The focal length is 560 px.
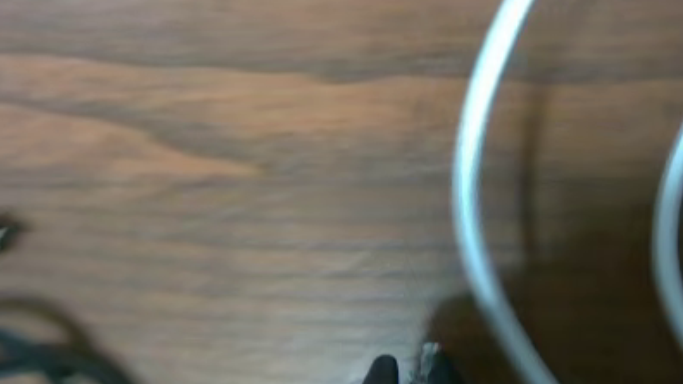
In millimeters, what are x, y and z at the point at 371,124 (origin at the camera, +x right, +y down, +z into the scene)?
(7, -14, 115)

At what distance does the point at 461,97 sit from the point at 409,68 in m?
0.013

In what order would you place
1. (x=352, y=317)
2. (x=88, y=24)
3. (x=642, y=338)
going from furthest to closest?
(x=88, y=24)
(x=352, y=317)
(x=642, y=338)

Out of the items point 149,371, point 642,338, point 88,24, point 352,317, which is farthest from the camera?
point 88,24

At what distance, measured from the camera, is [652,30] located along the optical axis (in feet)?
0.309

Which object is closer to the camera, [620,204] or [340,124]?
[620,204]

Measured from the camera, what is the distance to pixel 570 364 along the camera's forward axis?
0.305ft

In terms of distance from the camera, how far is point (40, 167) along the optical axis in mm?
155

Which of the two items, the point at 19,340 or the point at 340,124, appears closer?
the point at 340,124

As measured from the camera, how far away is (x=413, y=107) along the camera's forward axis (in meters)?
0.112

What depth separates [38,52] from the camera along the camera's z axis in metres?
0.160

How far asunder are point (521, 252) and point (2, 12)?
158 mm

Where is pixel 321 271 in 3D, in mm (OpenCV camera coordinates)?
(-4, 16, 116)

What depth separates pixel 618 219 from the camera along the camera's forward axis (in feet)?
0.304

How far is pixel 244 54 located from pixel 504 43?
5.9 centimetres

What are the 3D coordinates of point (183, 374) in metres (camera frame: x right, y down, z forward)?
(-0.035, 0.041, 0.128)

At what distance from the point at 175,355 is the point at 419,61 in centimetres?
8.4

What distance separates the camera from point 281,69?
0.126 metres

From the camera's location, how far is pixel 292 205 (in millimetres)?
121

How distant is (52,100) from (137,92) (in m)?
0.029

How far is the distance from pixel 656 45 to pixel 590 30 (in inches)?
0.46

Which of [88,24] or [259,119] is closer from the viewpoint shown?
[259,119]

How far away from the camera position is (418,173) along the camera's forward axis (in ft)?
0.360
